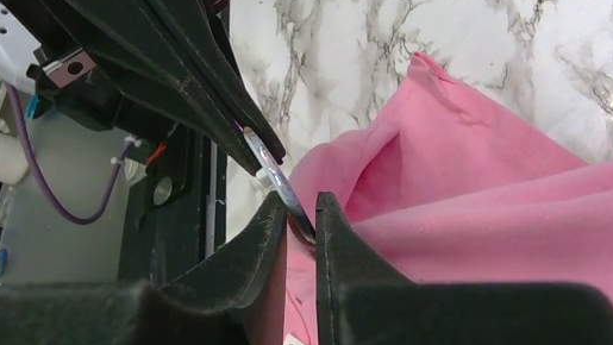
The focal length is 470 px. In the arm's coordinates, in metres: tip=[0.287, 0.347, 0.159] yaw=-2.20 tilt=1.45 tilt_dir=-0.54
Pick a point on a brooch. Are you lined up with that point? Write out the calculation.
Brooch: pixel (276, 181)
Going straight down, the gripper lands at: (472, 287)
Gap right in the image ≈ 0.000 m
Gap up in the image ≈ 0.002 m
Image right, in the arm's axes = (cos(yaw), sin(yaw)) = (cos(-2.20), sin(-2.20)) = (-0.589, -0.808)
Image up, in the arm's axes = (-sin(yaw), cos(yaw)) = (0.808, -0.589)
Move = gap right * image right + gap up * image up = 0.000 * (-0.589, -0.808) + 0.002 * (0.808, -0.589) = (0.002, -0.001) m
Target = tip + move = (0.287, 0.347) + (0.002, -0.001) = (0.289, 0.346) m
Distance to move = sqrt(0.002^2 + (-0.001)^2) = 0.002 m
Lined up (within 0.02 m)? 0.002 < 0.02, so yes
